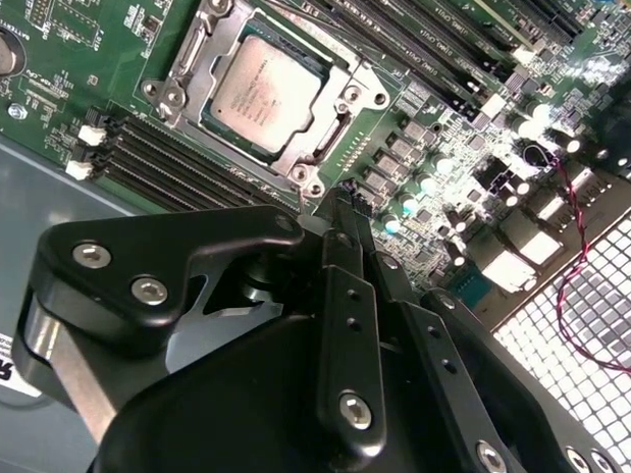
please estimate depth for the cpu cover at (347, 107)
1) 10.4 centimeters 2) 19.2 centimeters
2)
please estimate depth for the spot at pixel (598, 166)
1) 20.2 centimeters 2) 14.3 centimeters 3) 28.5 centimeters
1)
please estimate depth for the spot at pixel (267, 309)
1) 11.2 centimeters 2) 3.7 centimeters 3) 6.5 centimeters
1)
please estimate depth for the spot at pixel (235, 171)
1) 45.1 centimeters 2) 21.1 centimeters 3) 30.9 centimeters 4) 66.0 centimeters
2)
